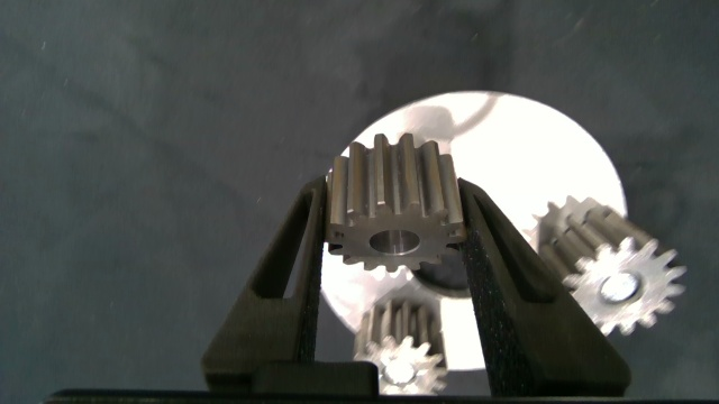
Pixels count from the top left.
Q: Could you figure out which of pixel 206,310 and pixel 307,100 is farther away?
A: pixel 206,310
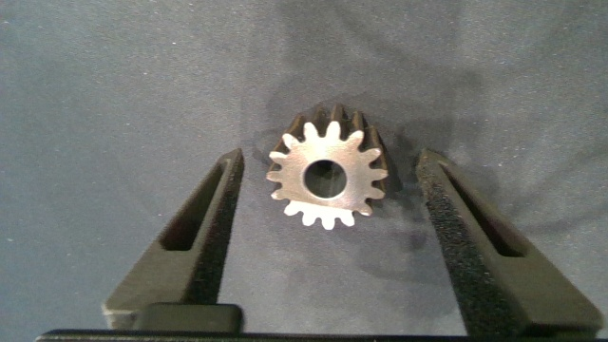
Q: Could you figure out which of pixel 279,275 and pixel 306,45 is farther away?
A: pixel 279,275
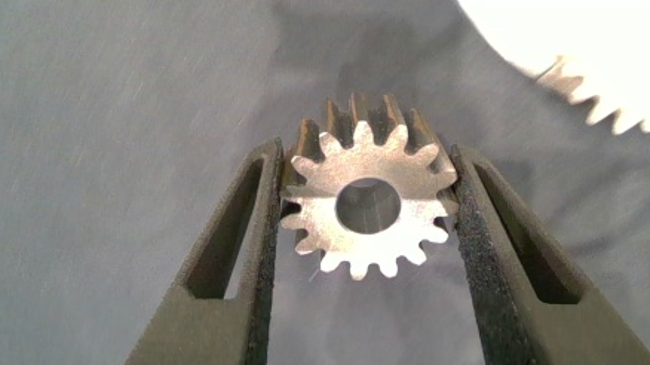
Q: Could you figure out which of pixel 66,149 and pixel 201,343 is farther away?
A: pixel 66,149
